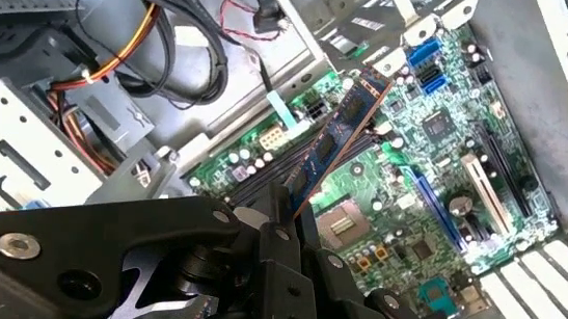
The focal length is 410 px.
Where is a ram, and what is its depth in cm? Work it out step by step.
Pixel: (337, 143)
Endpoints: (290, 200), (380, 74)
Span in the image = √((380 − 290)² + (200 − 74)²) = 155 px
Real span ≈ 5.1 cm
Depth = focal length × real span / span in the image = 410 × 5.1 / 155 = 13.5 cm
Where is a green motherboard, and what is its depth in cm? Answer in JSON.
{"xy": [424, 182], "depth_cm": 34.7}
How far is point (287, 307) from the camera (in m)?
0.09
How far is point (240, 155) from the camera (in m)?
0.34
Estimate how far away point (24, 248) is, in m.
0.07
